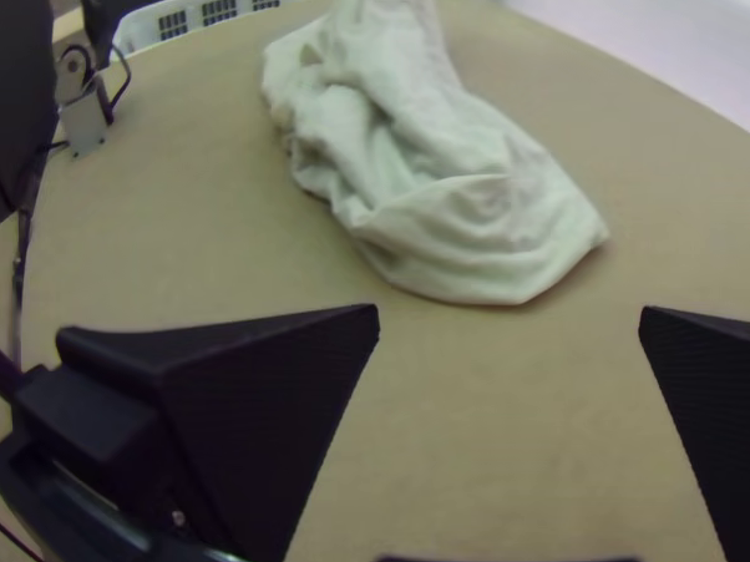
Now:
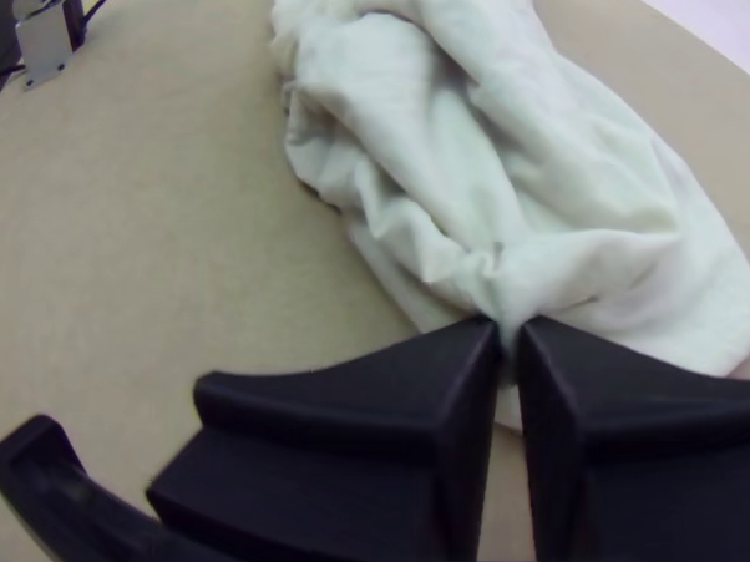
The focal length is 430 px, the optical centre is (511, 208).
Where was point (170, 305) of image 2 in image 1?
[232, 267]
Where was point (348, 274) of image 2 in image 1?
[337, 235]
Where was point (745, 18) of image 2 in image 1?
[639, 22]
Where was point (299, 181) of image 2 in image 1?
[303, 190]
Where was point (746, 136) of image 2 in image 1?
[625, 119]
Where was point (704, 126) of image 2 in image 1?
[586, 118]
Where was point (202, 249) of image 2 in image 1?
[248, 236]
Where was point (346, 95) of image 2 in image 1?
[324, 140]
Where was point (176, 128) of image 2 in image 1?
[213, 172]
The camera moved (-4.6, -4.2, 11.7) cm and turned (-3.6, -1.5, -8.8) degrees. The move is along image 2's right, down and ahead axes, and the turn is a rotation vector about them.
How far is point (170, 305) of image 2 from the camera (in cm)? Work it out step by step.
Match in image 1: (232, 267)
Lens distortion: too large to triangulate
Depth by eye ≈ 12.2 cm
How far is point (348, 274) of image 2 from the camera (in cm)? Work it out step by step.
Match in image 1: (337, 235)
Lens distortion: too large to triangulate
Depth by eye ≈ 15.4 cm
